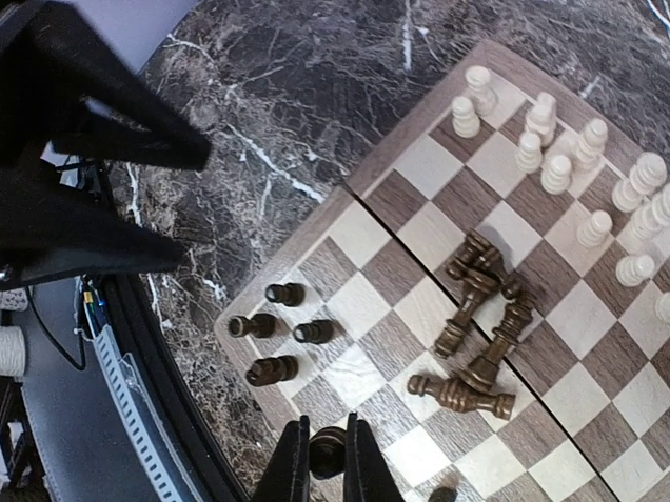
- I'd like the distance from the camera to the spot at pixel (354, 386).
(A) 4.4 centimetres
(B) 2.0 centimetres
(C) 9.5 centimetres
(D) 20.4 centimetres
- D
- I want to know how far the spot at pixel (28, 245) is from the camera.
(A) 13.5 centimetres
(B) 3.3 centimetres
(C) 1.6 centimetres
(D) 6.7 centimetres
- D
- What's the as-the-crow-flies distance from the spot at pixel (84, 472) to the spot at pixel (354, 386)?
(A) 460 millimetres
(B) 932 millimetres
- A
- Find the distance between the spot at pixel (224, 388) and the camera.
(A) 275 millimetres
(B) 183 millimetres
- A
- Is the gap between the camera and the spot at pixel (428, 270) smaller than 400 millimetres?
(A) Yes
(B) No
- A
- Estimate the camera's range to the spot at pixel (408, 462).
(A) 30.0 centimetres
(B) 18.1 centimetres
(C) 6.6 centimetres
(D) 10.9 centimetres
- B
